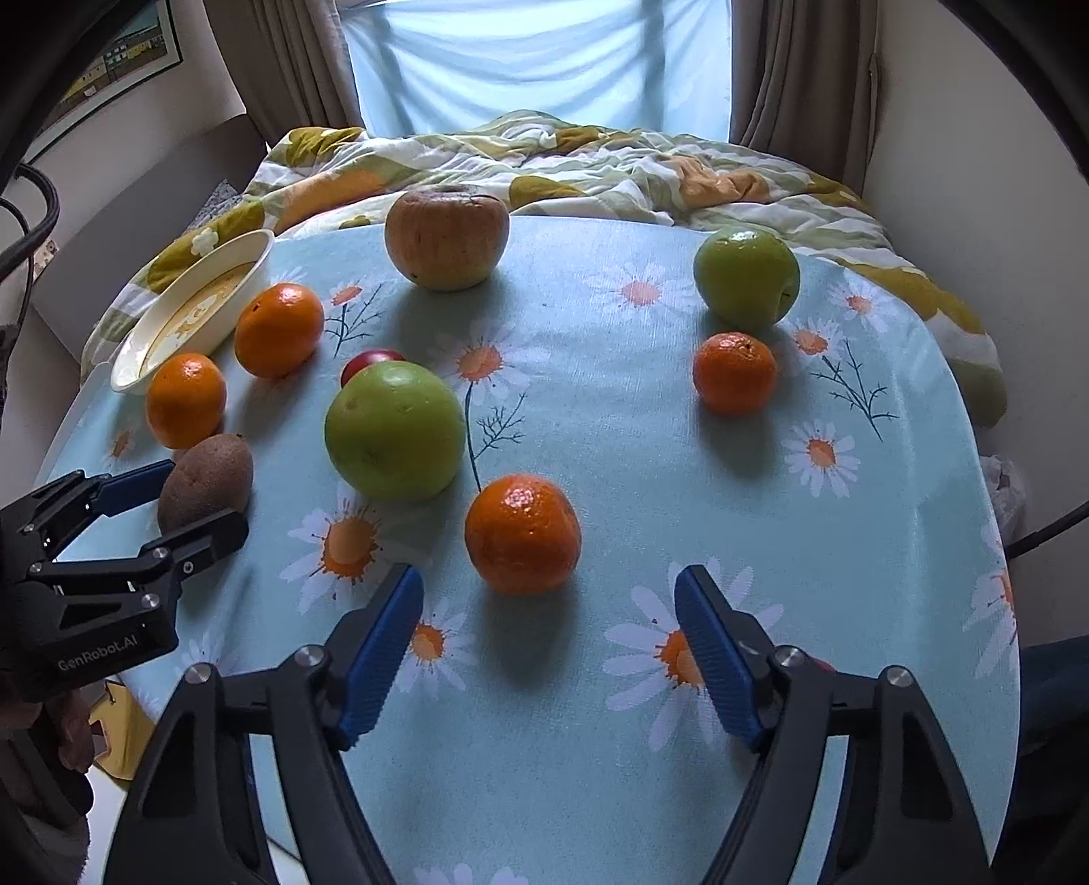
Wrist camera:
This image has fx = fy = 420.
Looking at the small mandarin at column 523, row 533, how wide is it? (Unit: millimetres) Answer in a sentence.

The width of the small mandarin at column 523, row 533 is 34 millimetres.

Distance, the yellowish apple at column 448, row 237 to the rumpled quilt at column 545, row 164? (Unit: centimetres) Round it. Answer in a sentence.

Measured point to point, the yellowish apple at column 448, row 237 and the rumpled quilt at column 545, row 164 are 86 centimetres apart.

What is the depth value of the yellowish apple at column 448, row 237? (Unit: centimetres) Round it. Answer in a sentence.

The yellowish apple at column 448, row 237 lies at roughly 19 centimetres from the camera.

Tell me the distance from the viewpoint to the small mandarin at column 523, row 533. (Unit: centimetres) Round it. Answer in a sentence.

The small mandarin at column 523, row 533 is at a depth of 12 centimetres.

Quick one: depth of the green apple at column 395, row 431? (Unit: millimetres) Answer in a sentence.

The distance from the camera to the green apple at column 395, row 431 is 128 millimetres.

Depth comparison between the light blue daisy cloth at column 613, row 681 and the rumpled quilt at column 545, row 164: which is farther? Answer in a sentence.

Between the rumpled quilt at column 545, row 164 and the light blue daisy cloth at column 613, row 681, the one that lies farther from the camera is the rumpled quilt.

